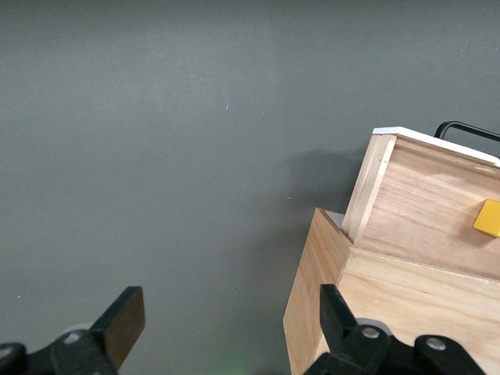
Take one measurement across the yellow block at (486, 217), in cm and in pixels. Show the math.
Physical size ≈ 4.8 cm
Opposite edges: (486, 200), (486, 232)
Size in pixels = 232 - 200 = 32 px
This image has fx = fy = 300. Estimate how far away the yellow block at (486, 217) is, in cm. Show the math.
Depth = focal length × physical size / size in pixels = 300 × 4.8 / 32 = 45.0 cm
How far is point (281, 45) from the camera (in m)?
0.526
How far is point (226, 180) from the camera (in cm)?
57.9
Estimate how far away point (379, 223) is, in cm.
46.9
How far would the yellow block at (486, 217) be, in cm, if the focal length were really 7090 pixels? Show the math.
Depth = focal length × physical size / size in pixels = 7090 × 4.8 / 32 = 1063.5 cm
